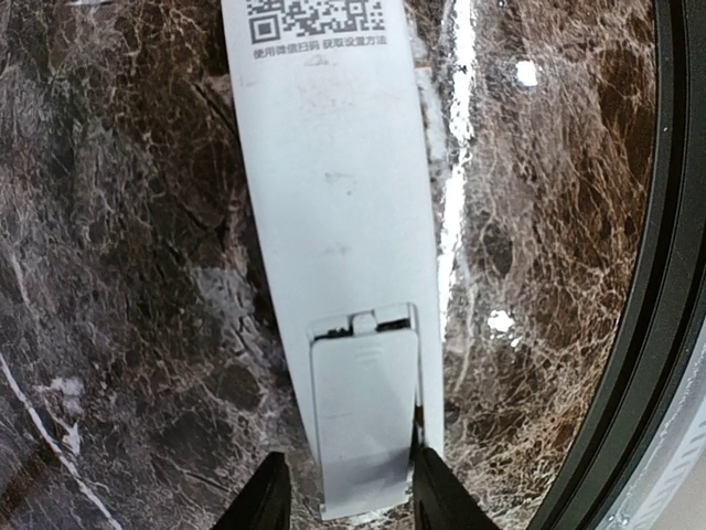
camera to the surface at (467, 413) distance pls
Approximately 11.4 centimeters.
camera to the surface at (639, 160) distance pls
Approximately 9.1 centimeters.
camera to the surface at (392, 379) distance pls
Approximately 8.3 centimeters.
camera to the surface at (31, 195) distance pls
Approximately 8.6 centimeters.
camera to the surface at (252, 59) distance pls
Approximately 6.1 centimeters.
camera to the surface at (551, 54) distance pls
Approximately 8.2 centimeters.
